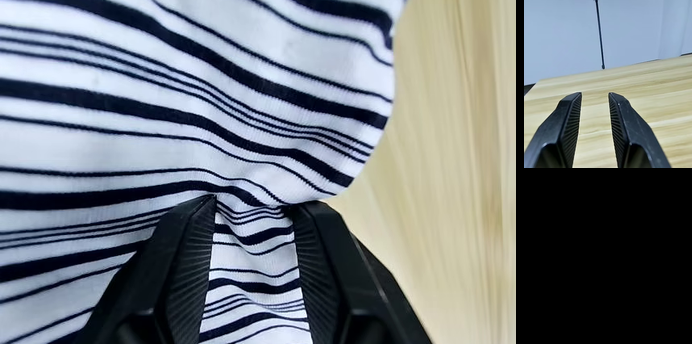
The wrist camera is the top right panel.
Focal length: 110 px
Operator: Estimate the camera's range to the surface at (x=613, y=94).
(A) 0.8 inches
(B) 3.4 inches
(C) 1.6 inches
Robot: (B) 3.4 inches
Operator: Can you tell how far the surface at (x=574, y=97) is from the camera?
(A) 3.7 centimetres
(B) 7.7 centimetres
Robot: (B) 7.7 centimetres
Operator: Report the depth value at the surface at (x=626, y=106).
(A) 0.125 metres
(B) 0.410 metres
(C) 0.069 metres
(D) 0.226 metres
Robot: (C) 0.069 metres
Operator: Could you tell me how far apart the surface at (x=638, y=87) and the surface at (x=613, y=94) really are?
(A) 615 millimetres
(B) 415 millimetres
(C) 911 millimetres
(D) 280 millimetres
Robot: (B) 415 millimetres
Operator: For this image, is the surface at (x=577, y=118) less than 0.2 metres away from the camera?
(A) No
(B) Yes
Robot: (B) Yes
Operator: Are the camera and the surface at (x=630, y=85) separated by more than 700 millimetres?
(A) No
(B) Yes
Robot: (A) No
